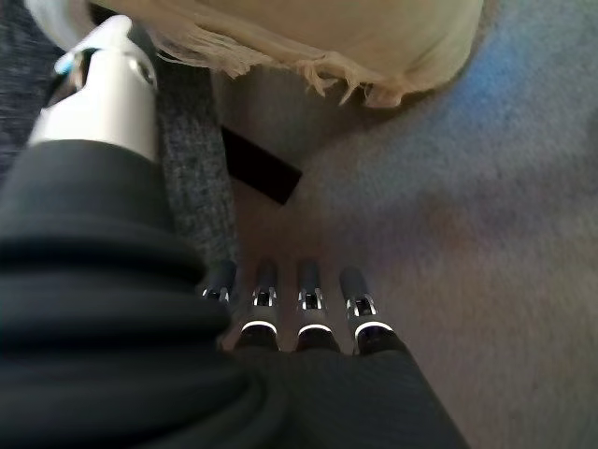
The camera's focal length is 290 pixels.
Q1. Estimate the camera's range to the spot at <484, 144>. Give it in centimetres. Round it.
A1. That's 34 cm.

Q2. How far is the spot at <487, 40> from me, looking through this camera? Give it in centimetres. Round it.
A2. 33 cm from the camera.

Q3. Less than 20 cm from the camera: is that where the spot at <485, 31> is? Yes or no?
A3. no

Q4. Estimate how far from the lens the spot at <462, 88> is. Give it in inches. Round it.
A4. The spot at <462, 88> sits about 13 in away.

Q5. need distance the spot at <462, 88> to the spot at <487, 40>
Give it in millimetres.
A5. It comes to 53 mm.

